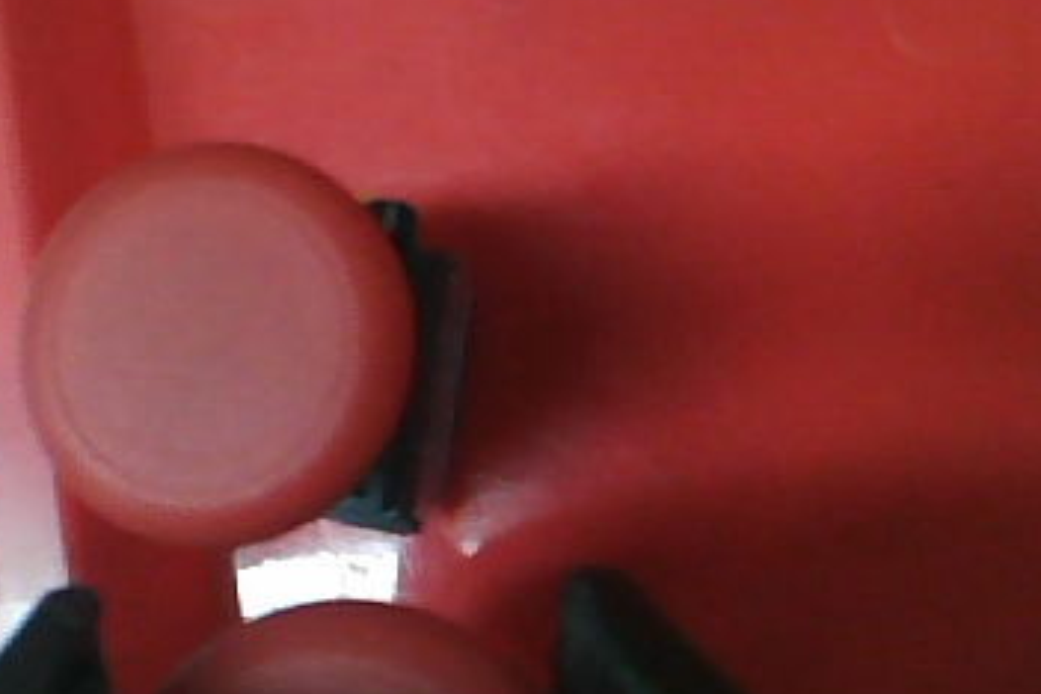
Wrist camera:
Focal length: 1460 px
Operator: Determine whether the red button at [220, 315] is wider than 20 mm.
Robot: Yes
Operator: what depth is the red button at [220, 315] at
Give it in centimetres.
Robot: The red button at [220, 315] sits about 14.0 cm away.
